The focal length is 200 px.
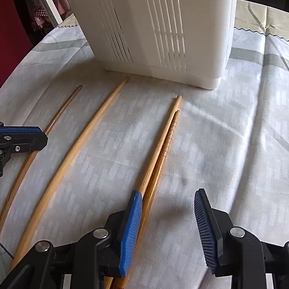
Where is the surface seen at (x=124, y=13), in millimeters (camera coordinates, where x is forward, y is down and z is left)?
(123, -99, 18)

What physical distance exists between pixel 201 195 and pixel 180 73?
0.107m

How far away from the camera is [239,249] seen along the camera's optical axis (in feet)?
0.208

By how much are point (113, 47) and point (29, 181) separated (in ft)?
0.496

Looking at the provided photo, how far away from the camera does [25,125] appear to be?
0.205 meters

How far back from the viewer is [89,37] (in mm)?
167

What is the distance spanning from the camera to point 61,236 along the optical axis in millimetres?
137

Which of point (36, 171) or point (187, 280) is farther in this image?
point (36, 171)

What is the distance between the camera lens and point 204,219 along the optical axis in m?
0.088

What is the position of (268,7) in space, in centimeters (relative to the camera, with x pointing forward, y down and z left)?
(22.6, -24.5, -20.6)

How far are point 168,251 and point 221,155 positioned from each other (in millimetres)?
78

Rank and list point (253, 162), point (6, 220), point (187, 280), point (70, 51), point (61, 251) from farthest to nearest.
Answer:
point (70, 51) → point (6, 220) → point (253, 162) → point (187, 280) → point (61, 251)

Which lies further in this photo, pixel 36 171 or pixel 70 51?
pixel 70 51

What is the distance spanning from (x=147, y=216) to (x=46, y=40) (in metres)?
0.363

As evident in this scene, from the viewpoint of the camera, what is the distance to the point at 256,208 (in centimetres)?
11.3

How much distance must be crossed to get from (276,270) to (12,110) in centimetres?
31.6

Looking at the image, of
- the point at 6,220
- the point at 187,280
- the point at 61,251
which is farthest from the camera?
the point at 6,220

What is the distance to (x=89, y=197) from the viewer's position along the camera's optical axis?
147 millimetres

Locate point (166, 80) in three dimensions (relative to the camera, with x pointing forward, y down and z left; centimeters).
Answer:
(18.1, -6.1, -2.0)

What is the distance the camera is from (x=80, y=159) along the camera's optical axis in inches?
6.46

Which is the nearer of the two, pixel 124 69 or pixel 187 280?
pixel 187 280

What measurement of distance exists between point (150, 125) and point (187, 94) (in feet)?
0.147

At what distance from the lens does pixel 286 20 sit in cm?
20.1
